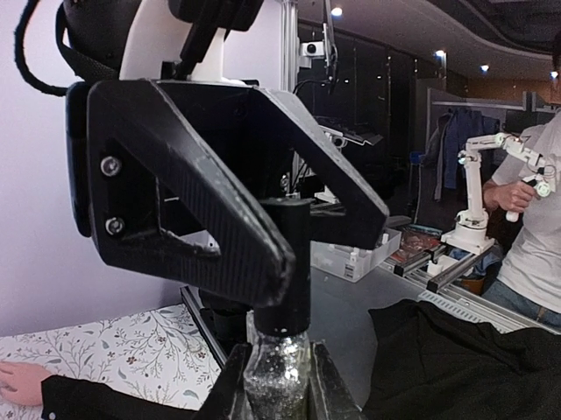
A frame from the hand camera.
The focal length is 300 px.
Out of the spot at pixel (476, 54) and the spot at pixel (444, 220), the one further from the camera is the spot at pixel (476, 54).
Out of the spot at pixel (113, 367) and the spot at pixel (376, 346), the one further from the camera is the spot at pixel (376, 346).
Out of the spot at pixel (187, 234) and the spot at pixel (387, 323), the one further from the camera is the spot at pixel (387, 323).
